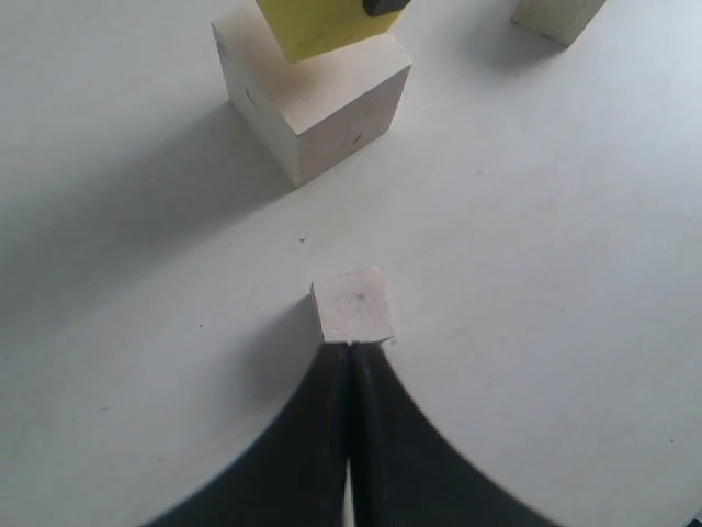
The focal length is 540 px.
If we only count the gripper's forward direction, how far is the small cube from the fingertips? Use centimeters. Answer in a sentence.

Along the tool axis, the small cube sits beyond the tool tip by 16.5 centimetres.

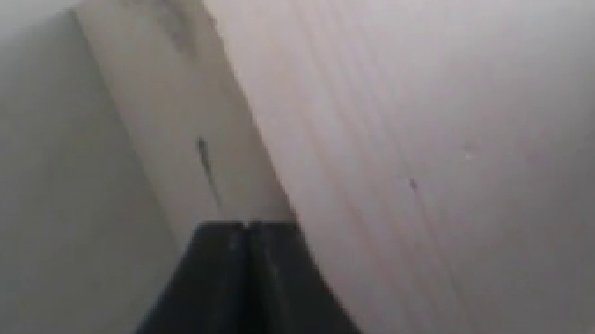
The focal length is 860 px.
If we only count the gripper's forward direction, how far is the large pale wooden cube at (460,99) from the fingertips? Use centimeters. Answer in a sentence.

Along the tool axis, the large pale wooden cube at (460,99) sits beyond the tool tip by 1.9 centimetres.

